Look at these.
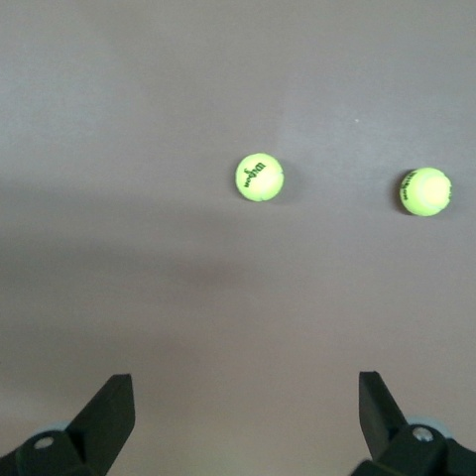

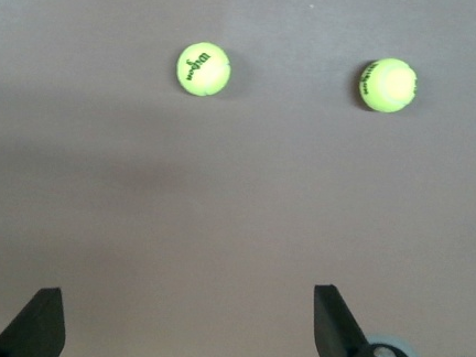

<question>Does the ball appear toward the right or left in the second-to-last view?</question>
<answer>right</answer>
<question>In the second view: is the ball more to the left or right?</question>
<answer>right</answer>
